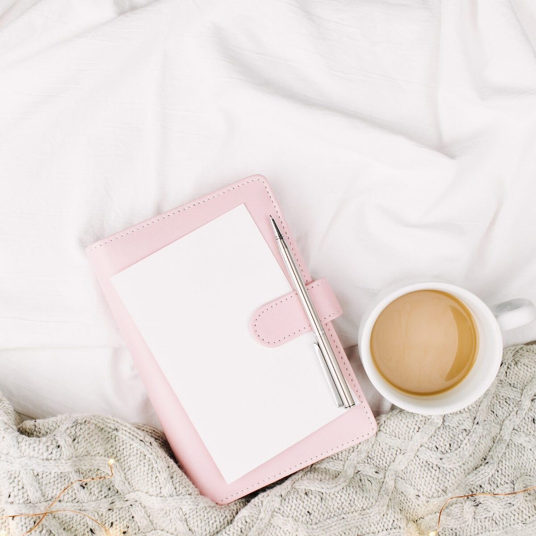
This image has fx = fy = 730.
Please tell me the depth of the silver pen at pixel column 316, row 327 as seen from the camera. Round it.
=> 19 in
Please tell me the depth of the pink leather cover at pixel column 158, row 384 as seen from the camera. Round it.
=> 19 in
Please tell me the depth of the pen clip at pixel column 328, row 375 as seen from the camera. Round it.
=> 19 in
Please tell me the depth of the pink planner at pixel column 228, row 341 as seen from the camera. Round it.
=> 18 in
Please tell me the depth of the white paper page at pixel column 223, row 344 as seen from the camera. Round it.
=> 18 in
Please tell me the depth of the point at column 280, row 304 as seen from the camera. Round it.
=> 19 in
